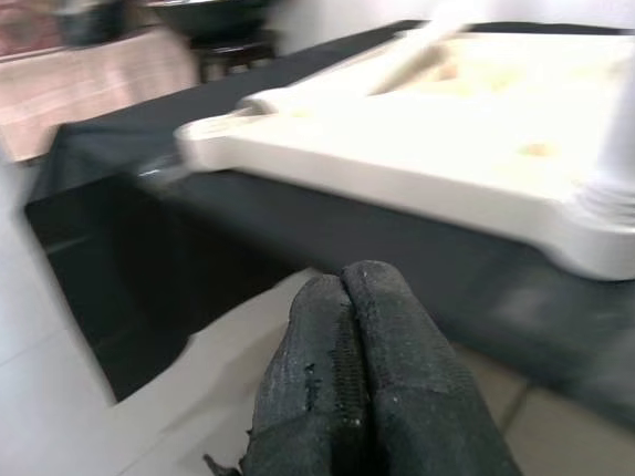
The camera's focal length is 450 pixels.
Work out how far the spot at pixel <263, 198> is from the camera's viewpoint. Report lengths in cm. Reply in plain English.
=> 35.7 cm.
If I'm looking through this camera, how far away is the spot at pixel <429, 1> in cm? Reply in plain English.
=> Estimated at 89.2 cm.
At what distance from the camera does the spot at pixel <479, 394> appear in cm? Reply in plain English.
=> The depth is 6.4 cm.
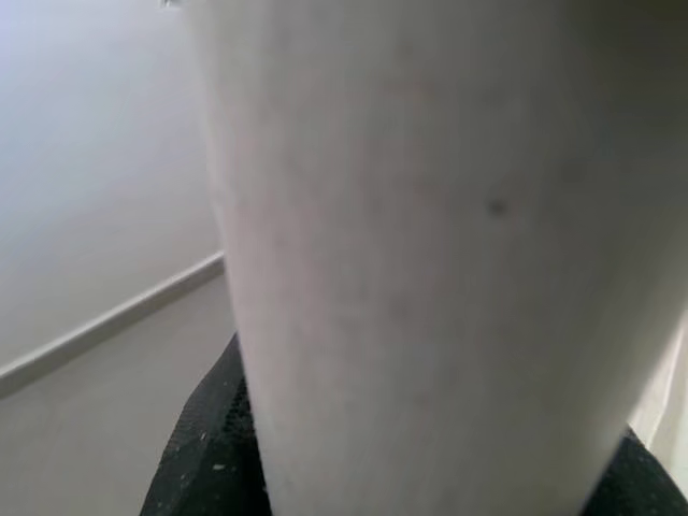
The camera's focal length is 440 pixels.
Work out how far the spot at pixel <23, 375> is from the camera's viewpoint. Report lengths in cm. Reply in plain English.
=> 93.5 cm.
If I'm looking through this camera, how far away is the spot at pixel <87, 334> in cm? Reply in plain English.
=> Estimated at 101.9 cm.
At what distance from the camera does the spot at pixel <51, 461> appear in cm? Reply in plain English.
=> The depth is 82.9 cm.
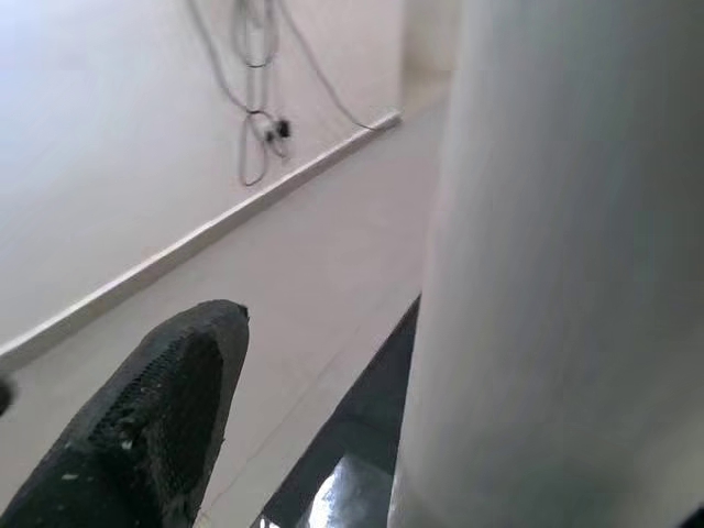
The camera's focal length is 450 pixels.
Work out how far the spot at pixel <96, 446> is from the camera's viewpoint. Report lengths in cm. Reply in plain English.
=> 6.1 cm.
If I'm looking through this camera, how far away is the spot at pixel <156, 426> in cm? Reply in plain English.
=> Estimated at 6.6 cm.
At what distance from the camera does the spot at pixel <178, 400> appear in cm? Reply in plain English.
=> The depth is 7.0 cm.
